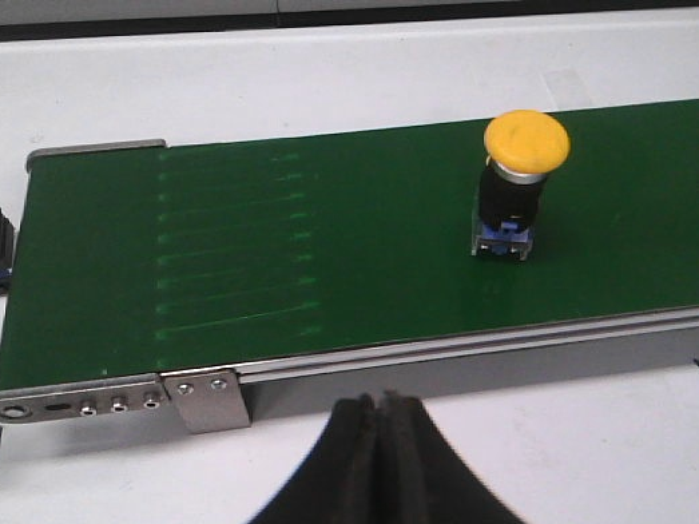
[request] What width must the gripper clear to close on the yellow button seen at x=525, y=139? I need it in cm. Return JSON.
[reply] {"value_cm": 3.8}
